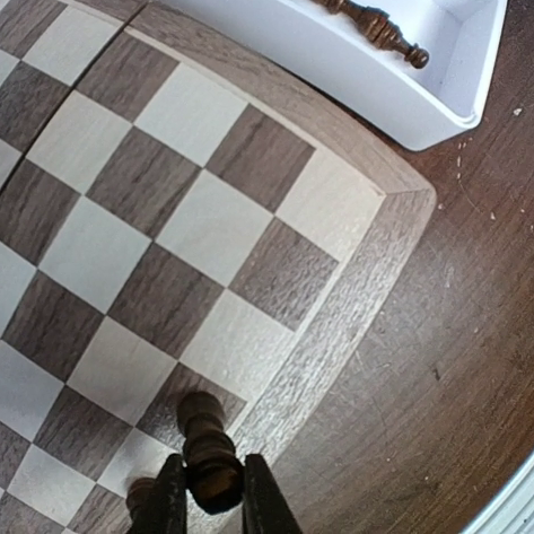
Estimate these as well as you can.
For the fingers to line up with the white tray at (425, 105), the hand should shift 3.2 inches to the right.
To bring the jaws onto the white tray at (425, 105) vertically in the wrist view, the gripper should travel 3.8 inches up.
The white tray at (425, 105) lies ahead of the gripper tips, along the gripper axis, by 3.0 inches.
